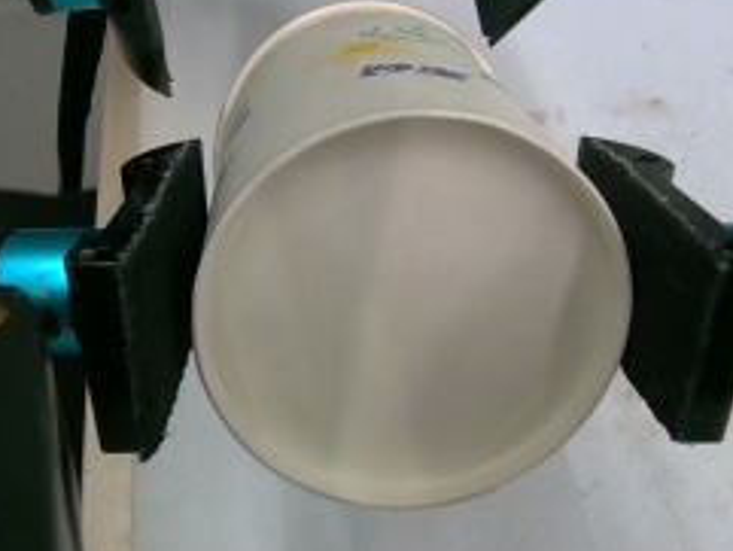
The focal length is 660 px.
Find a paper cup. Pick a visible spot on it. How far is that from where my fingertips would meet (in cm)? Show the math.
Where the fingertips would meet: pixel (389, 263), depth ≈ 11.2 cm
Paper cup: pixel (412, 290), depth ≈ 7.9 cm
Forward = object depth − fingertip depth = 7.9 − 11.2 = -3.3 cm
Right of the fingertips ≈ 0.0 cm
Down from the fingertips ≈ 0.1 cm
Distance = √(forward² + right² + down²) = √((-3.3)² + 0.0² + 0.1²) = 3.3 cm
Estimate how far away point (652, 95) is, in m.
0.275
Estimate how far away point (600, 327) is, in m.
0.082
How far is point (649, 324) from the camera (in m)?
0.083
